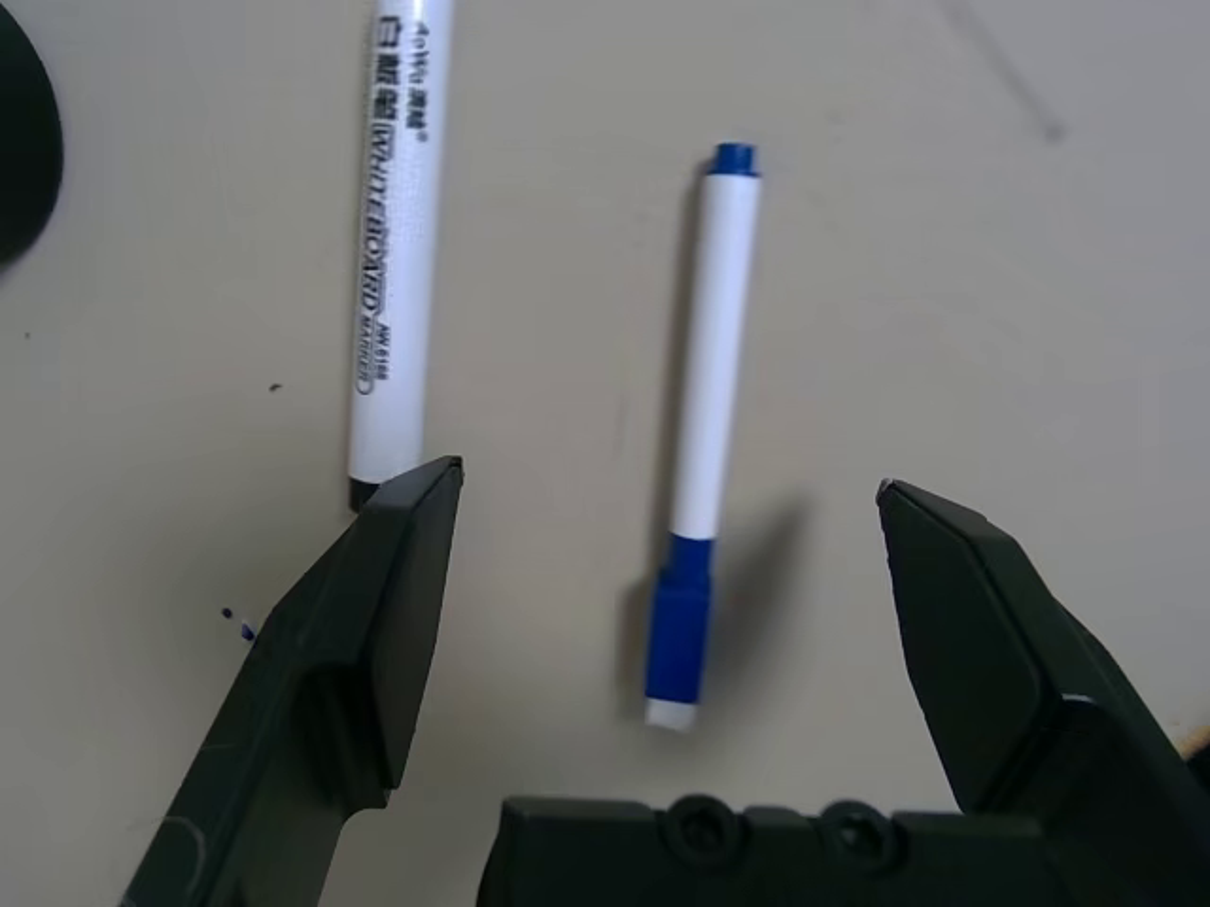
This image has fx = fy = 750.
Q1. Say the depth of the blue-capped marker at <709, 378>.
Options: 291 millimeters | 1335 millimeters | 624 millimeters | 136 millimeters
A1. 136 millimeters

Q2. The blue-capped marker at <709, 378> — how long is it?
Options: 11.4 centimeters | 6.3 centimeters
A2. 11.4 centimeters

